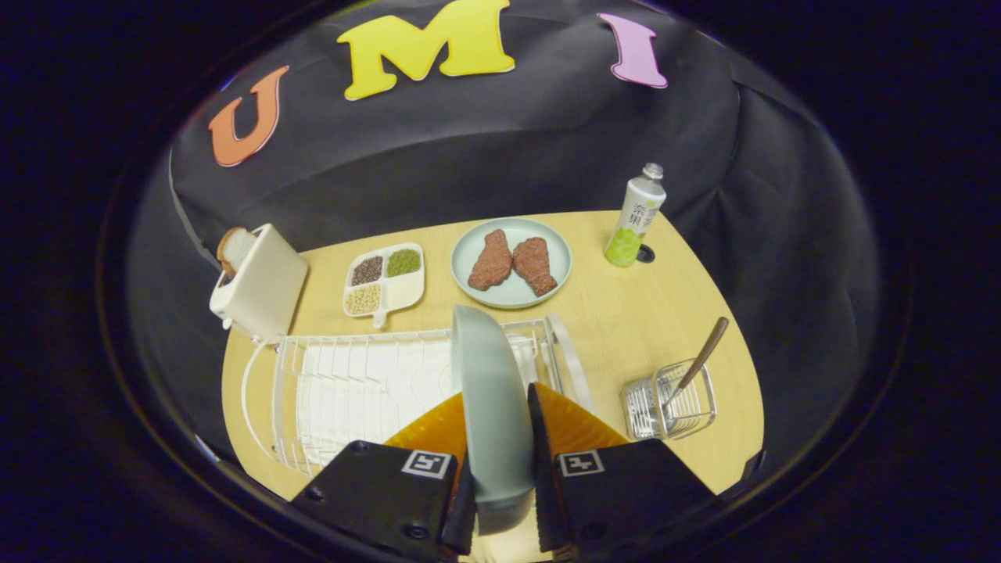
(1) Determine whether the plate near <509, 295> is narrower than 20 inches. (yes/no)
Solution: yes
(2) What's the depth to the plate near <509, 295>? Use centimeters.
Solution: approx. 40.8 centimeters
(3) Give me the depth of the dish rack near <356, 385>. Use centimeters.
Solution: approx. 29.7 centimeters
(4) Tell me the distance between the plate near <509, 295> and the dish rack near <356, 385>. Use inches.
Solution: approx. 11.7 inches
